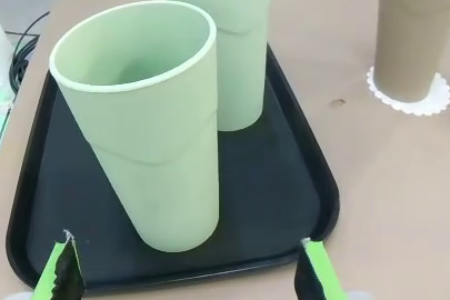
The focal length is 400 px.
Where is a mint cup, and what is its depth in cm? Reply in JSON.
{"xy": [132, 68], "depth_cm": 24.5}
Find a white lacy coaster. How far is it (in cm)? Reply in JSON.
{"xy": [437, 101], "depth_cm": 35.7}
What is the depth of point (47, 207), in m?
0.331
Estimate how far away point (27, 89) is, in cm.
46.6
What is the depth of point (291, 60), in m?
0.436
